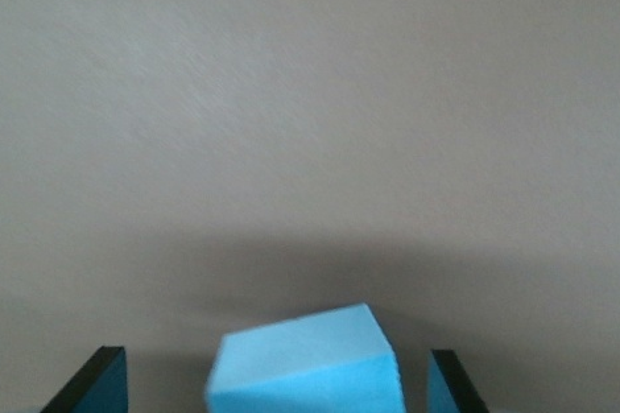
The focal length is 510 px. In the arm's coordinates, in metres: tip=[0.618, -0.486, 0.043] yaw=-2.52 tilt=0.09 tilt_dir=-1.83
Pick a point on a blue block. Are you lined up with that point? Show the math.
Blue block: pixel (308, 404)
Spot straight below the gripper: (279, 358)
Offset right in the image: about 0.008 m
Offset up in the image: about -0.007 m
Image right, in the arm's axes = (cos(yaw), sin(yaw)) = (cos(-2.52), sin(-2.52)) = (-0.813, -0.582)
Image up, in the arm's axes = (-sin(yaw), cos(yaw)) = (0.582, -0.813)
Move = offset right * image right + offset up * image up = 0.008 * (-0.813, -0.582) + (-0.007) * (0.582, -0.813) = (-0.011, 0.001) m
Goal = tip + move = (0.618, -0.486) + (-0.011, 0.001) = (0.607, -0.485) m
Length of the move = sqrt((-0.011)^2 + 0.001^2) = 0.011 m
Lined up (within 0.02 m)? 0.011 < 0.02, so yes
